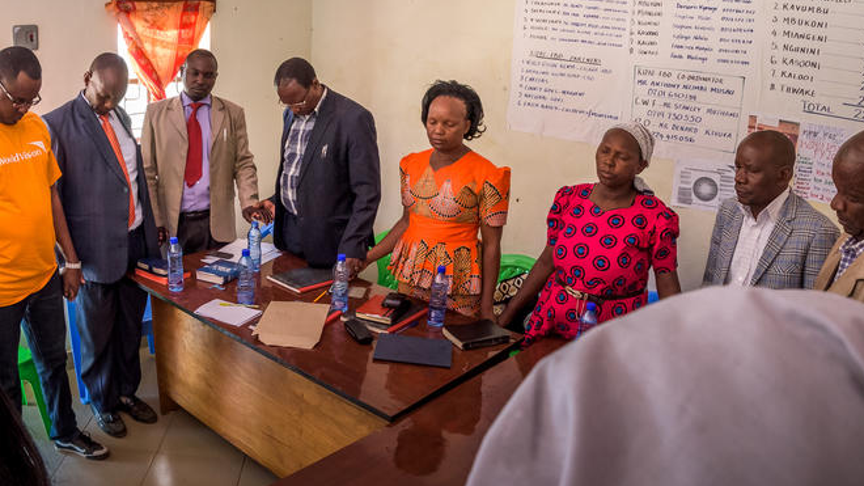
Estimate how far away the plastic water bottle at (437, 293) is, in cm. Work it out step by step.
Edge pixels: (443, 265), (436, 329)
Real size ~ 27.4 cm
Size in the image = sqrt((443 - 436)**2 + (329 - 265)**2) = 64 px
Focal length ~ 740 px
Depth = focal length * real size / size in the image = 740 * 27.4 / 64 = 316.8 cm
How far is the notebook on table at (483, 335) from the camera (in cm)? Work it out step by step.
Edge pixels: (447, 339), (509, 330)
Real size ~ 25.1 cm
Size in the image = sqrt((509 - 447)**2 + (339 - 330)**2) = 63 px
Depth = focal length * real size / size in the image = 740 * 25.1 / 63 = 294.8 cm
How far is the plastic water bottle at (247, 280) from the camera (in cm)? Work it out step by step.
Edge pixels: (247, 248), (245, 305)
Real size ~ 26.5 cm
Size in the image = sqrt((247 - 245)**2 + (305 - 248)**2) = 57 px
Depth = focal length * real size / size in the image = 740 * 26.5 / 57 = 344.0 cm
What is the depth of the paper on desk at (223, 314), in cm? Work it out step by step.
Edge pixels: (198, 307), (255, 319)
Real size ~ 26.1 cm
Size in the image = sqrt((255 - 198)**2 + (319 - 307)**2) = 58 px
Depth = focal length * real size / size in the image = 740 * 26.1 / 58 = 333.0 cm
